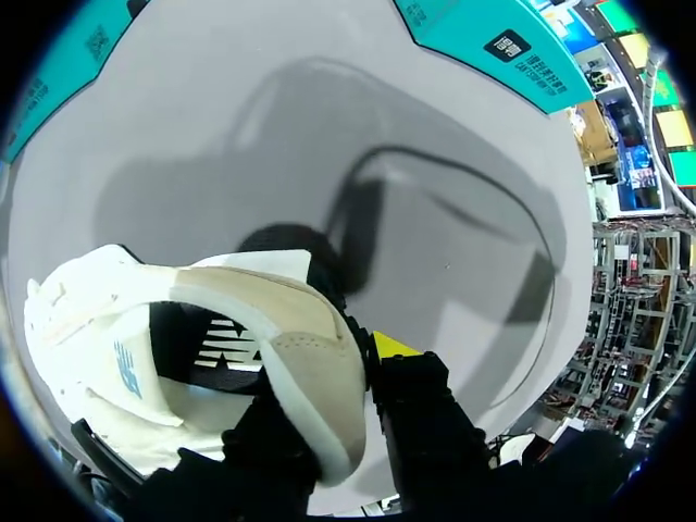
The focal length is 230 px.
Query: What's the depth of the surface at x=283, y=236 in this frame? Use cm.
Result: I'd estimate 15.2 centimetres.
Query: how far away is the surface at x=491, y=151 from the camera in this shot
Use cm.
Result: Around 21.6 centimetres.
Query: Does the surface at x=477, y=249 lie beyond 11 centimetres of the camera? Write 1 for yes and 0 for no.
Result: 1
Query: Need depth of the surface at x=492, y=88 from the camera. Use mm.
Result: Its depth is about 226 millimetres.
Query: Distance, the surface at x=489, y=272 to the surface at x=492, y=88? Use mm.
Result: It comes to 264 millimetres.
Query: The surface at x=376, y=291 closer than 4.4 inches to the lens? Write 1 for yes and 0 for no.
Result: 0
